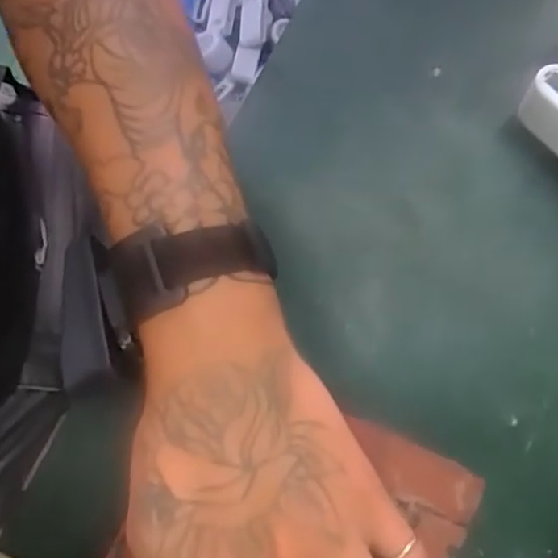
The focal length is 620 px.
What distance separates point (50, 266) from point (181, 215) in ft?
0.845

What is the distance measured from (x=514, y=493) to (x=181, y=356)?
0.192m

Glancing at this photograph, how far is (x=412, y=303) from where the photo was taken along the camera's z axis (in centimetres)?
33.5

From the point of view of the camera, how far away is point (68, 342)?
0.290 meters

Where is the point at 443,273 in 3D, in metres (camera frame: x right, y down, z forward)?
(0.092, -0.003, 0.336)

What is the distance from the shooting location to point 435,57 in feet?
1.150

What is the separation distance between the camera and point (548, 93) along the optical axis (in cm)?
30.9

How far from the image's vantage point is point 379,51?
0.353m

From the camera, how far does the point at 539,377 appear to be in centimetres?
32.2

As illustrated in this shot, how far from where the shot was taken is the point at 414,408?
330 millimetres

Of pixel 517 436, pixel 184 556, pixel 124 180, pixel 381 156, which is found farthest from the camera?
pixel 381 156

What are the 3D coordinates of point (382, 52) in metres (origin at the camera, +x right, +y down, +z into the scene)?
(0.061, -0.133, 0.353)

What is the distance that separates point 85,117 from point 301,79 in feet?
0.436

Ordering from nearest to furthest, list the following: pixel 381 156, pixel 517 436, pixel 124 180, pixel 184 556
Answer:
1. pixel 184 556
2. pixel 124 180
3. pixel 517 436
4. pixel 381 156

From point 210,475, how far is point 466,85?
255 millimetres

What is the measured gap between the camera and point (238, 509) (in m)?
0.240

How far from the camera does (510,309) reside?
326mm

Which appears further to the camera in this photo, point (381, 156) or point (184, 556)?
point (381, 156)

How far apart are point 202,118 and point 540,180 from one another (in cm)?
19.2

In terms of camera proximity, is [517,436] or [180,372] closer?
[180,372]

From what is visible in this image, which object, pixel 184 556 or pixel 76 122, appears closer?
pixel 184 556

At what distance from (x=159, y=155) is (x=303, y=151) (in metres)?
0.107

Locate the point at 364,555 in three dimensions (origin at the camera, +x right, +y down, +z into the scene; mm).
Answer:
(34, 108, 245)
